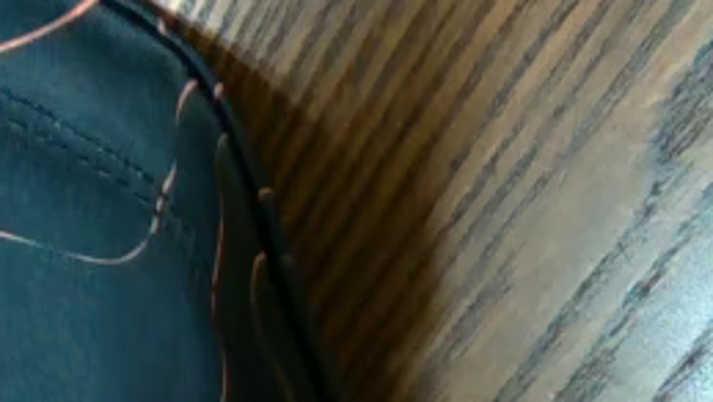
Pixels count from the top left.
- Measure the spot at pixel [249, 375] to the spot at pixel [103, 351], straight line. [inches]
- around 0.8 in
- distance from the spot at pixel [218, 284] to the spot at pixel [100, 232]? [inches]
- around 0.6 in
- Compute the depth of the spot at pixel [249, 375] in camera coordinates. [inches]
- around 4.8 in
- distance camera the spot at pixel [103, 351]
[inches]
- around 4.8 in
